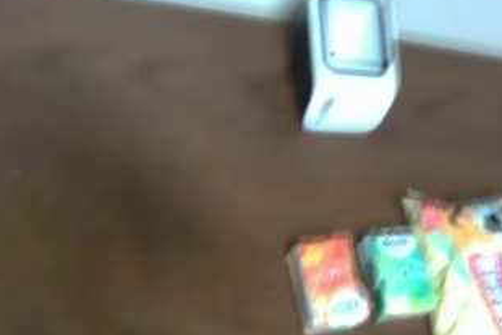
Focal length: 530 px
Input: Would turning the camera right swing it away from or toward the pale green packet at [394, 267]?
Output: toward
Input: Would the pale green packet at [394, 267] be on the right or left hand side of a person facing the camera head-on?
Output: left
